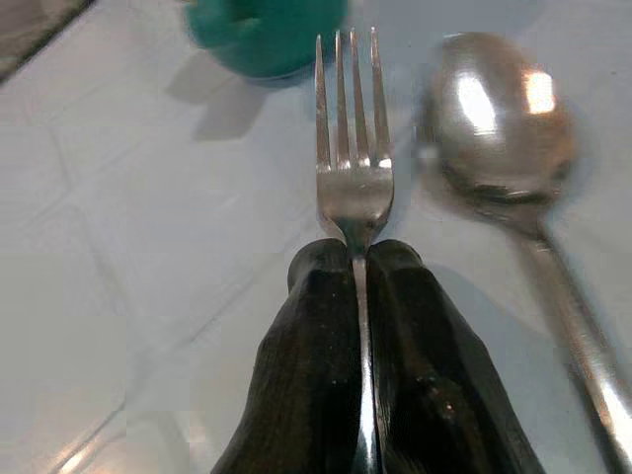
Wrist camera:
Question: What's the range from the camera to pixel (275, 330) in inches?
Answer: 2.8 inches

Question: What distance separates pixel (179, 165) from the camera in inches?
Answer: 6.2 inches

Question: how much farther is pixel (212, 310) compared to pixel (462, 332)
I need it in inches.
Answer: 1.7 inches

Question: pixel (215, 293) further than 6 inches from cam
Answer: No

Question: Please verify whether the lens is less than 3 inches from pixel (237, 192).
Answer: No

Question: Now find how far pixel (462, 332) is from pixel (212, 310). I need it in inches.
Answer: 2.7 inches

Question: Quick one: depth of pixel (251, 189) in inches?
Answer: 5.2 inches

